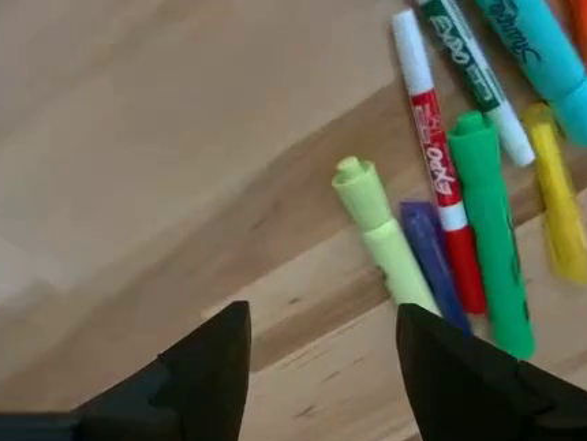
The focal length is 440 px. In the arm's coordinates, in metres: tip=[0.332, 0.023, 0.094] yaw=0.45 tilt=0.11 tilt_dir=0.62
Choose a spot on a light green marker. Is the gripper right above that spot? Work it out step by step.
Light green marker: at (356, 182)
Spot straight below the gripper: (291, 225)
Error right in the picture ~ 0.026 m
Error up in the picture ~ 0.021 m
Picture right, in the arm's axes = (cos(yaw), sin(yaw)) = (cos(0.45), sin(0.45)) = (0.900, 0.435)
Picture up, in the arm's axes = (-sin(yaw), cos(yaw)) = (-0.435, 0.900)
Move = error right * picture right + error up * picture up = 0.026 * (0.900, 0.435) + 0.021 * (-0.435, 0.900) = (0.014, 0.030) m
Target = tip + move = (0.332, 0.023) + (0.014, 0.030) = (0.346, 0.053) m
Distance to move = sqrt(0.014**2 + 0.030**2) = 0.033 m
Lined up (within 0.02 m)? 0.033 >= 0.02, so no
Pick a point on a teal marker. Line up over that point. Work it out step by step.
Teal marker: at (526, 25)
Spot straight below the gripper: (291, 225)
Error right in the picture ~ 0.084 m
Error up in the picture ~ 0.078 m
Picture right, in the arm's axes = (cos(yaw), sin(yaw)) = (cos(0.45), sin(0.45)) = (0.900, 0.435)
Picture up, in the arm's axes = (-sin(yaw), cos(yaw)) = (-0.435, 0.900)
Move = error right * picture right + error up * picture up = 0.084 * (0.900, 0.435) + 0.078 * (-0.435, 0.900) = (0.042, 0.107) m
Target = tip + move = (0.332, 0.023) + (0.042, 0.107) = (0.374, 0.130) m
Distance to move = sqrt(0.042**2 + 0.107**2) = 0.115 m
Lined up before moving (within 0.02 m)? 0.115 >= 0.02, so no
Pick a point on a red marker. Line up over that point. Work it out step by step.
Red marker: at (407, 33)
Spot straight below the gripper: (291, 225)
Error right in the picture ~ 0.042 m
Error up in the picture ~ 0.076 m
Picture right, in the arm's axes = (cos(yaw), sin(yaw)) = (cos(0.45), sin(0.45)) = (0.900, 0.435)
Picture up, in the arm's axes = (-sin(yaw), cos(yaw)) = (-0.435, 0.900)
Move = error right * picture right + error up * picture up = 0.042 * (0.900, 0.435) + 0.076 * (-0.435, 0.900) = (0.005, 0.087) m
Target = tip + move = (0.332, 0.023) + (0.005, 0.087) = (0.337, 0.110) m
Distance to move = sqrt(0.005**2 + 0.087**2) = 0.087 m
Lined up before moving (within 0.02 m)? 0.087 >= 0.02, so no
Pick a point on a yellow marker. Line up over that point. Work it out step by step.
Yellow marker: at (565, 232)
Spot straight below the gripper: (291, 225)
Error right in the picture ~ 0.123 m
Error up in the picture ~ -0.004 m
Picture right, in the arm's axes = (cos(yaw), sin(yaw)) = (cos(0.45), sin(0.45)) = (0.900, 0.435)
Picture up, in the arm's axes = (-sin(yaw), cos(yaw)) = (-0.435, 0.900)
Move = error right * picture right + error up * picture up = 0.123 * (0.900, 0.435) + (-0.004) * (-0.435, 0.900) = (0.112, 0.050) m
Target = tip + move = (0.332, 0.023) + (0.112, 0.050) = (0.444, 0.073) m
Distance to move = sqrt(0.112**2 + 0.050**2) = 0.123 m
Lined up before moving (within 0.02 m)? 0.123 >= 0.02, so no
